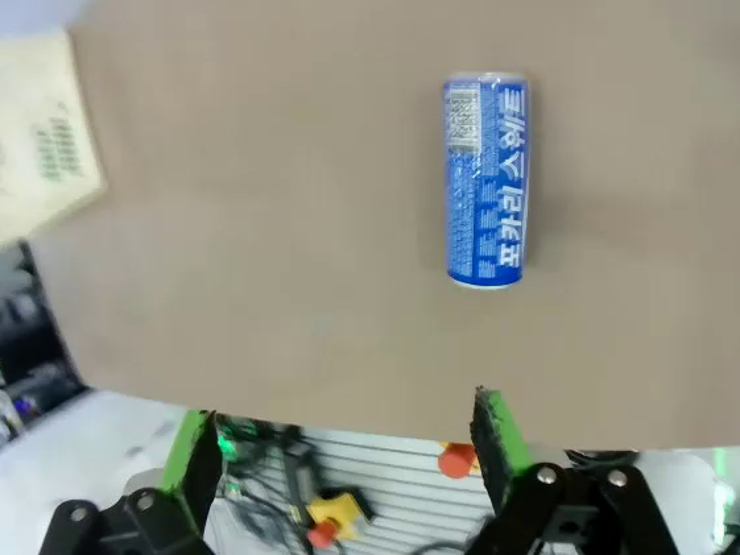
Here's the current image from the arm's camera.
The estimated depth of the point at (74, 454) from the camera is 136.6cm.
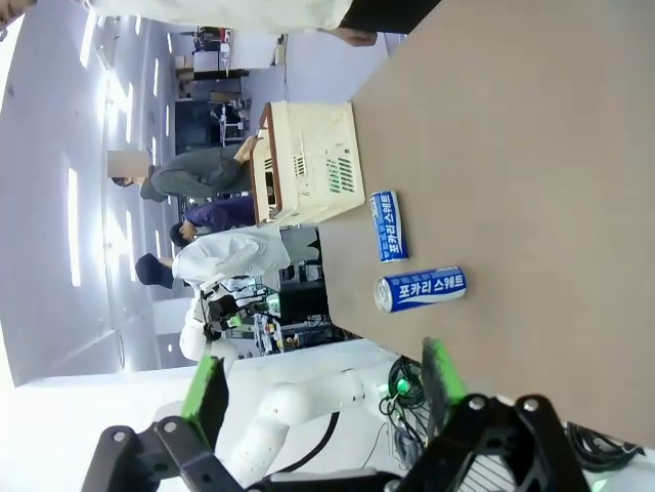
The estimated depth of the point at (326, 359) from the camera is 195.2cm.
